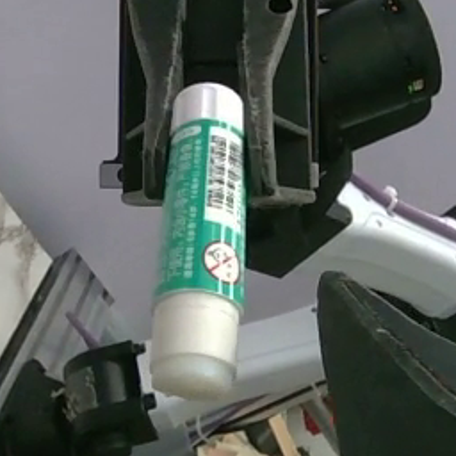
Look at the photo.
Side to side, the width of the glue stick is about 18mm.
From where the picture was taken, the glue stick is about 145mm away.
